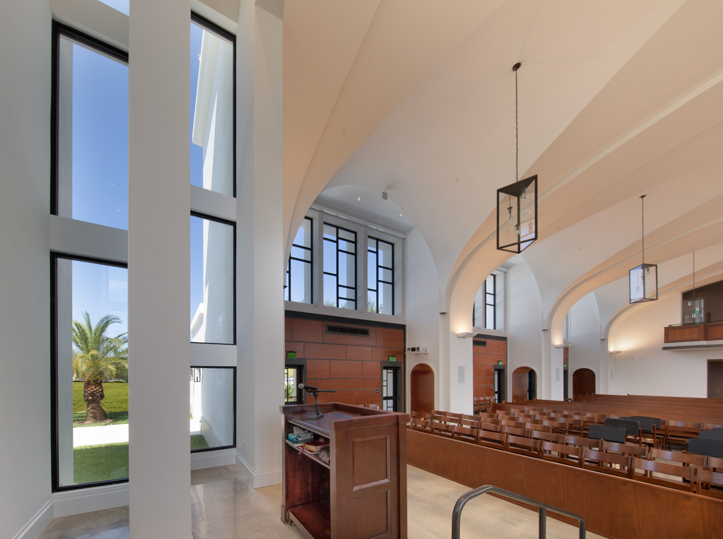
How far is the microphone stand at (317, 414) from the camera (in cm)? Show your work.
Opposite edges: (314, 386), (314, 420)
Real size ≈ 28.8 cm
Apparent size = 420 - 386 = 34 px
Focal length ≈ 390 px
Depth = focal length * real size / apparent size = 390 * 28.8 / 34 = 330.4 cm
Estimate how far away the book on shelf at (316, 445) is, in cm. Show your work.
Opposite edges: (304, 448), (329, 440)
Real size ≈ 20.4 cm
Apparent size = sqrt((329 - 304)^2 + (448 - 440)^2) = 26 px
Depth = focal length * real size / apparent size = 390 * 20.4 / 26 = 306.0 cm
